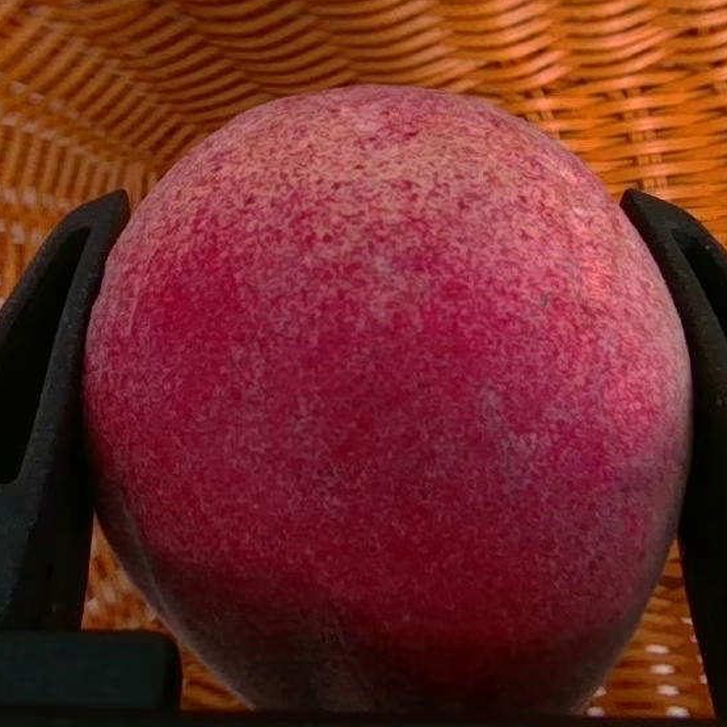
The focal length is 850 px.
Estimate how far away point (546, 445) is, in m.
0.074
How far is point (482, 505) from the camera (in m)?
0.072
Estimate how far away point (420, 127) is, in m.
0.087
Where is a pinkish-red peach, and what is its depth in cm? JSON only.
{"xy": [389, 361], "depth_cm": 7.4}
